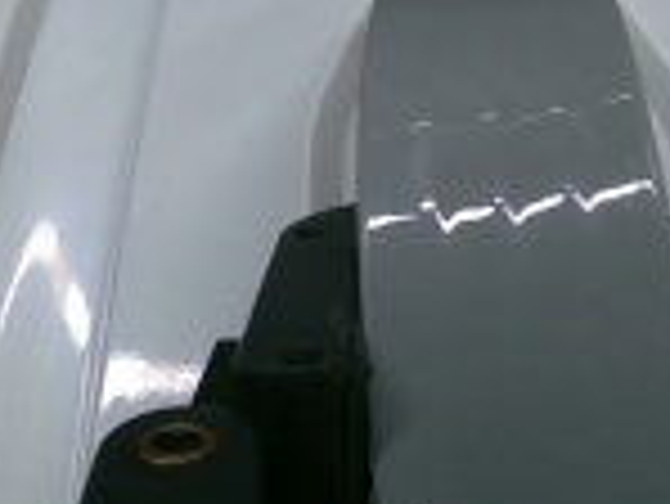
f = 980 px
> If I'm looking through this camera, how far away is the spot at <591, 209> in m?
0.088 meters.
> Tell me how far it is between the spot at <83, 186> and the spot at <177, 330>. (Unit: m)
0.032 meters.
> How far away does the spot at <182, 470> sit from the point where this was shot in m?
0.069 meters.
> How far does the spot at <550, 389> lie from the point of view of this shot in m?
0.081 meters.
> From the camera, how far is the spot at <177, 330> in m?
0.139 meters.
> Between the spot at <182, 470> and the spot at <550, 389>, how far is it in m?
0.031 meters.
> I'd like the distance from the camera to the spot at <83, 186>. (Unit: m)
0.155 meters.
